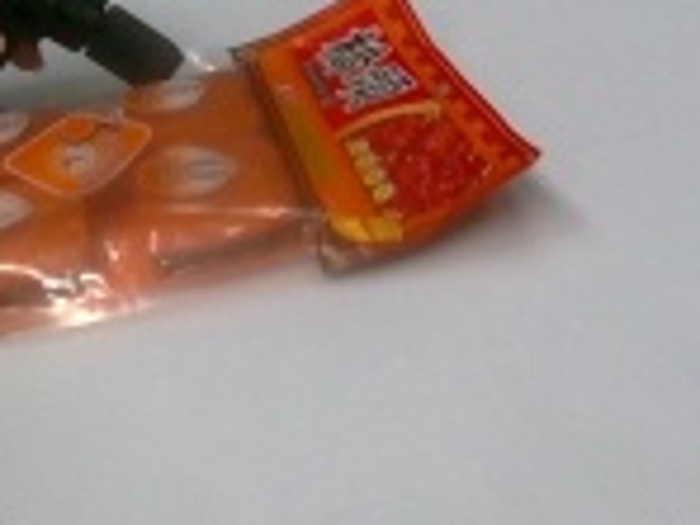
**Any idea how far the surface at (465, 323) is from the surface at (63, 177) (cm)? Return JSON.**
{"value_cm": 17.1}

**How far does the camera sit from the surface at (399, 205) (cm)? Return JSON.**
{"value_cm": 38.7}

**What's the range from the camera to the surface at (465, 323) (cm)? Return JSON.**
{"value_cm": 34.9}

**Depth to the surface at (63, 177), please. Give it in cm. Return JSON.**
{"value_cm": 40.3}

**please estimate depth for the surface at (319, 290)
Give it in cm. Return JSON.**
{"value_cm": 36.9}

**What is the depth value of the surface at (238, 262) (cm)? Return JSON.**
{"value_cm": 38.5}

